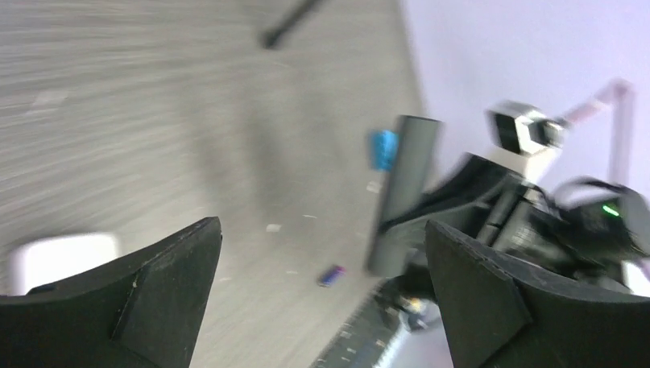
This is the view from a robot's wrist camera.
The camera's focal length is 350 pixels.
**Question:** When you look at this photo, can you tell me which of the two, the point at (300, 172) or the point at (457, 69), is positioned farther away from the camera that took it? Answer in a sentence.
**Answer:** That would be the point at (457, 69).

**Question:** When you look at this photo, can you tell me which of the two, the point at (87, 174) or the point at (627, 96), is positioned farther away from the camera that took it? Answer in a sentence.
**Answer:** That would be the point at (627, 96).

**Question:** When you look at this photo, can you tell me which of the two, the point at (231, 273) or the point at (289, 193), is positioned farther away from the camera that took it? Answer in a sentence.
**Answer:** That would be the point at (289, 193).

**Question:** Tell me the distance between the point at (348, 304) and the point at (457, 69). Give it in m. Tell me briefly.
**Answer:** Roughly 0.530 m in a straight line.

**Question:** How far into the scene is the point at (348, 304), counting from the camera? Give it in m. Tell me briefly.
**Answer:** Looks like 0.521 m.

**Question:** So how far is the point at (87, 174) from the point at (627, 96)? Give it in m. Tell me briefly.
**Answer:** Best guess: 0.803 m.

**Question:** Calculate the distance from the point at (300, 172) to the point at (231, 273). Give it in m. Tell me briefly.
**Answer:** About 0.156 m apart.

